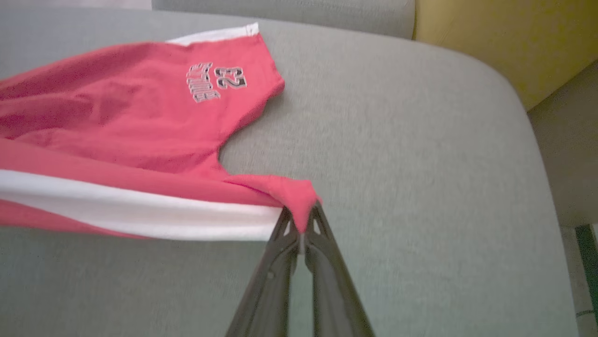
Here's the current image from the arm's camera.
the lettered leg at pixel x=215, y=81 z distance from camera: 10.7 inches.
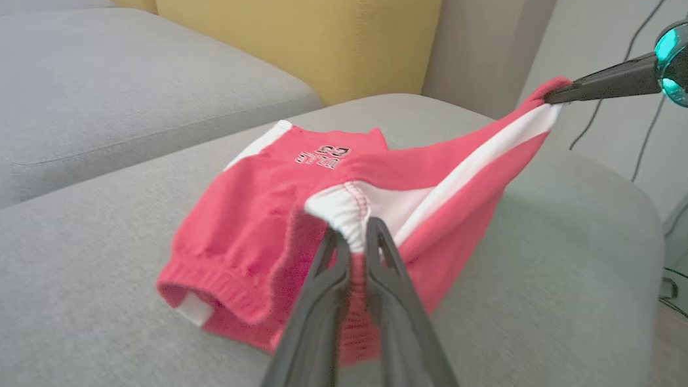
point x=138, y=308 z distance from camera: 8.0 inches.
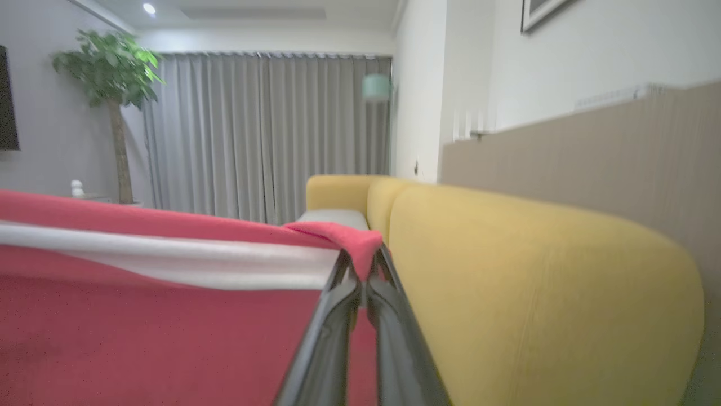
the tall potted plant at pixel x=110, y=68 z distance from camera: 91.1 inches.
